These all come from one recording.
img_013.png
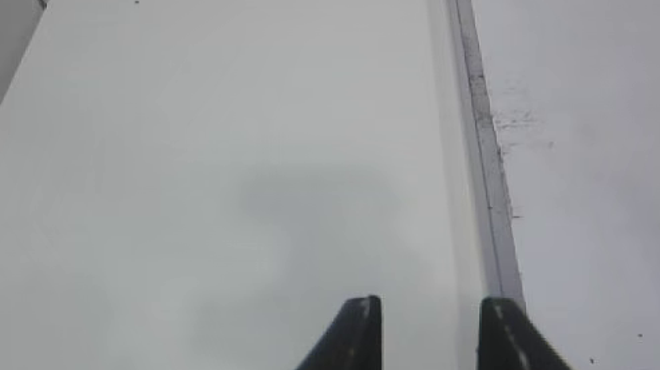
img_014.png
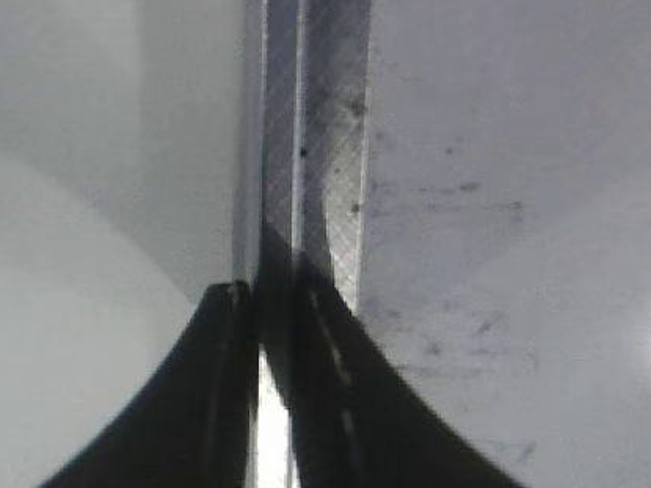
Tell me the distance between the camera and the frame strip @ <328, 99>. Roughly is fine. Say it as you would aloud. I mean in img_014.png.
Eleven centimetres.
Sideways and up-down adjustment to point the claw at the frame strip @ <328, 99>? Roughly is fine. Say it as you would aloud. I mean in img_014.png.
Right one centimetre, up four centimetres.
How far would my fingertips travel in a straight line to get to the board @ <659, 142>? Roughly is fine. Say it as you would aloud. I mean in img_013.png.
Thirty-one centimetres.
